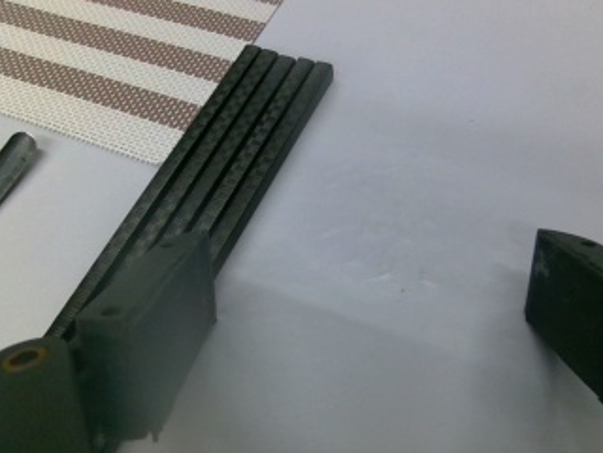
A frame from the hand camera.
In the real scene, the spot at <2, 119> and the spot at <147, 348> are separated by 121 millimeters, point to point.
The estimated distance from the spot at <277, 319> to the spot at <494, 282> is 56 millimeters.
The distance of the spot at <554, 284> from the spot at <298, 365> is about 58 millimeters.
